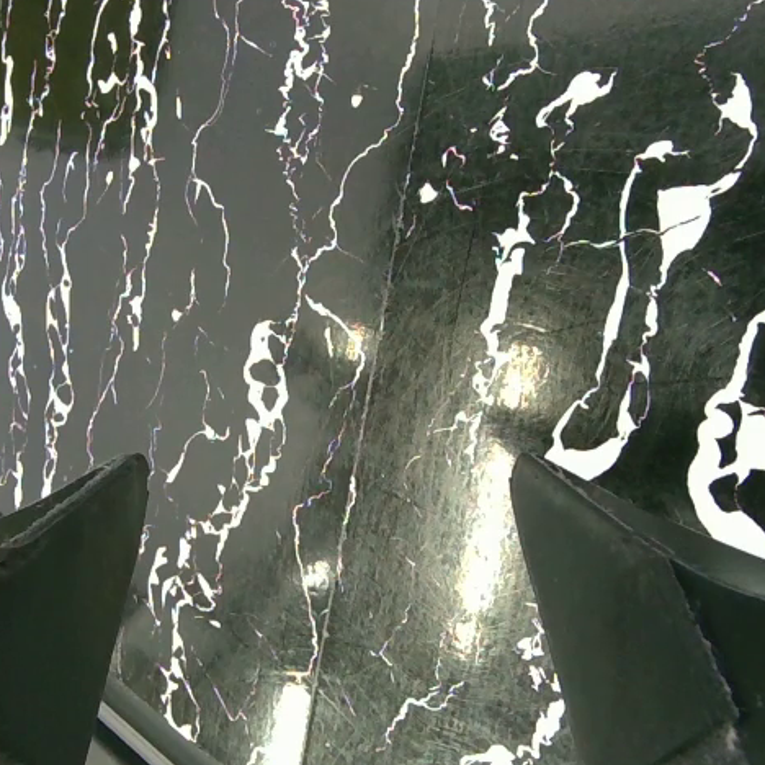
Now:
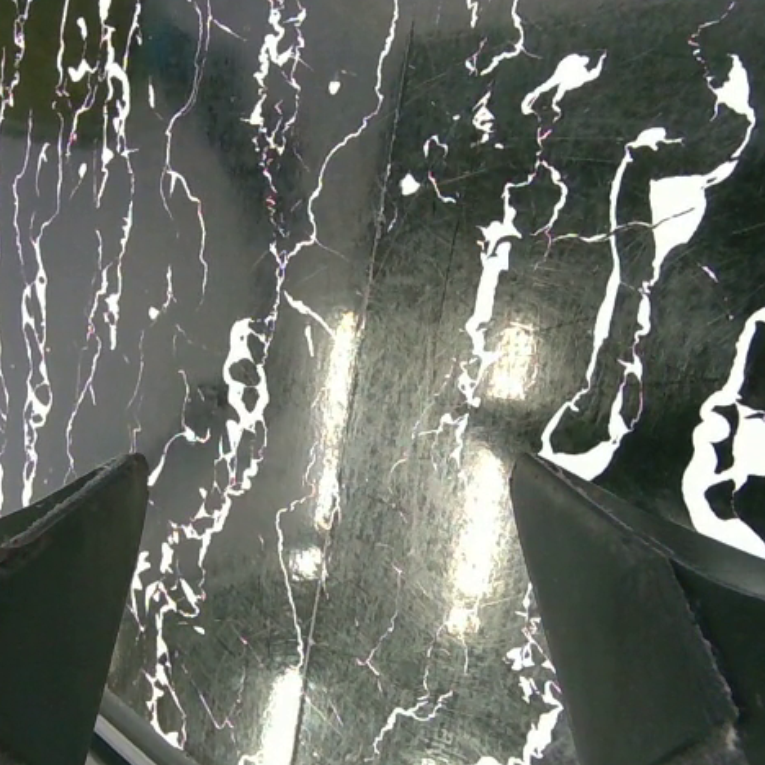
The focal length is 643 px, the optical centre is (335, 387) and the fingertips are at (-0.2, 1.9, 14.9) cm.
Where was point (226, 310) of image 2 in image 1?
[248, 312]
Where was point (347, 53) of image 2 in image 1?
[369, 68]
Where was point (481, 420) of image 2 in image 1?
[494, 418]
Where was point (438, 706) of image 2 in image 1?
[450, 696]
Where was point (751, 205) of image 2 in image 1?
[753, 213]
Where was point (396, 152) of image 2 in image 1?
[415, 163]
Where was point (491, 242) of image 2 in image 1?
[505, 248]
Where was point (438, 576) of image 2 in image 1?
[451, 568]
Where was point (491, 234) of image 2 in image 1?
[505, 240]
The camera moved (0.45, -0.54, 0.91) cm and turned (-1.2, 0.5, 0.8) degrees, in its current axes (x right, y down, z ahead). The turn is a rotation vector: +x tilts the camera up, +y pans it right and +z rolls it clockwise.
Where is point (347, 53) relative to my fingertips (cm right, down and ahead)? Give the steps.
In image 1: (369, 68)
Lens distortion: small
Without the rotation = (369, 68) rotated by (1.2, -0.5, -0.8) degrees = (359, 51)
Shift in x = 359 - 347 = 12 px
Pixels from centre = 359 - 335 = 24 px
Depth = (focal length × move right - pixels from centre × move ahead) / shift = (643 × 0.45 - 24 × 0.91) / 12 = (289.35 - 21.84) / 12 = 267.51 / 12 = 22.3 cm
Right of the camera ≈ 0.4 cm
Down from the camera ≈ -11.8 cm
From the fingertips = (right, down, depth) - fingertips = (0.4, -11.8, 22.3) - (-0.2, 1.9, 14.9) = (0.6, -13.7, 7.4) cm
Would closing now pinch that exact spot? no
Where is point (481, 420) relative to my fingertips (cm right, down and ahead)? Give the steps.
In image 1: (494, 418)
Lens distortion: small
Without the rotation = (494, 418) rotated by (1.2, -0.5, -0.8) degrees = (488, 402)
Shift in y = 402 - 420 = -18 px
Pixels from centre = 402 - 387 = 15 px
Depth = (focal length × move down - pixels from centre × move ahead) / shift = (643 × (-0.54) - 15 × 0.91) / (-18) = (-347.22 - 13.65) / (-18) = -360.87 / (-18) = 20.0 cm
Right of the camera = (x - centre x) × depth / focal length = (481 - 335) × 20.0 / 643 = 4.5 cm
Down from the camera = (y - centre y) × depth / focal length = (420 - 387) × 20.0 / 643 = 1.0 cm
From the fingertips = (right, down, depth) - fingertips = (4.5, 1.0, 20.0) - (-0.2, 1.9, 14.9) = (4.7, -0.9, 5.1) cm
Would closing now pinch that exact spot? no
